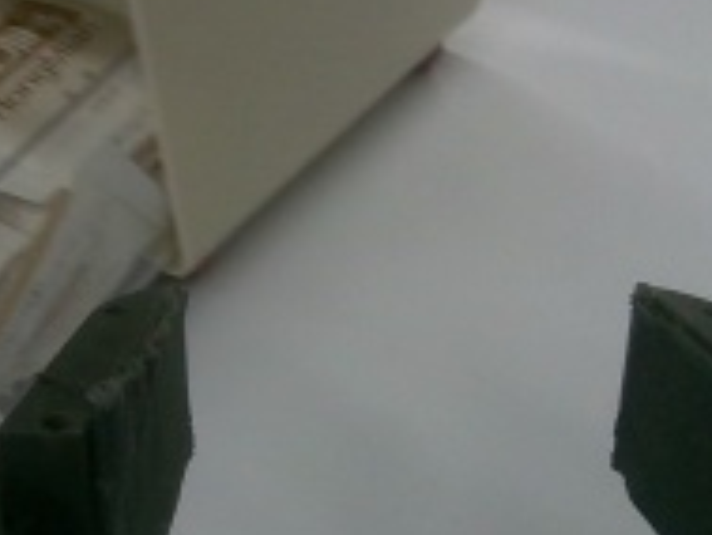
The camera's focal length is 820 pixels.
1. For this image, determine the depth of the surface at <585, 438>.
~19.5 cm
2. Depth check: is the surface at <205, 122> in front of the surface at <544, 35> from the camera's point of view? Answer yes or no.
Yes
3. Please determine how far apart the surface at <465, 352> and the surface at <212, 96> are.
~8.9 cm
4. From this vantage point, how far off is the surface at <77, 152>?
~17.7 cm
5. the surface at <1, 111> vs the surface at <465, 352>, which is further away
The surface at <465, 352>
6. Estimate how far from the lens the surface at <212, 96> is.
~18.1 cm
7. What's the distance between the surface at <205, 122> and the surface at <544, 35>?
~17.4 cm
